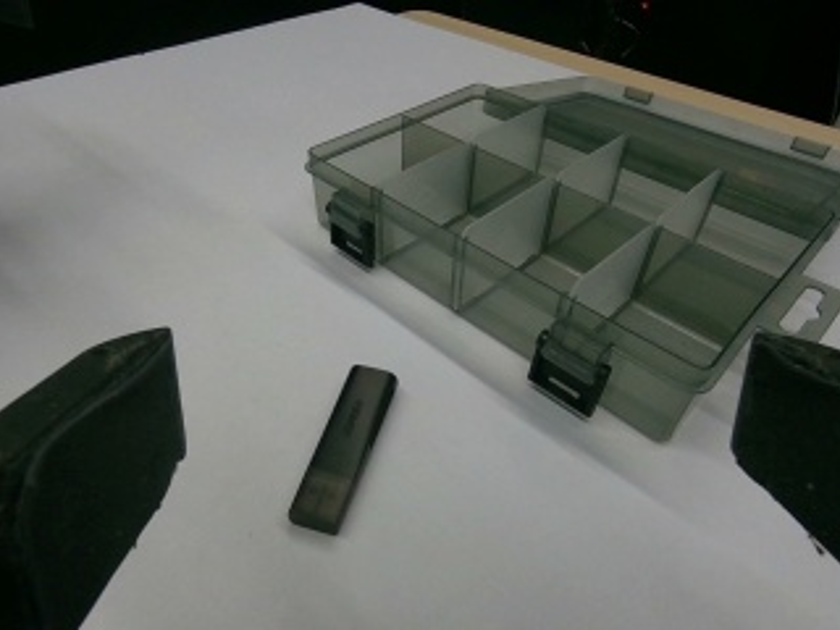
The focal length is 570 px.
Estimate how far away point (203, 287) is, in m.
0.258
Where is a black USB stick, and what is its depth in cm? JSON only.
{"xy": [337, 463], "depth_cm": 18.2}
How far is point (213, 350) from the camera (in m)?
0.229
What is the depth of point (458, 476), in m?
0.189
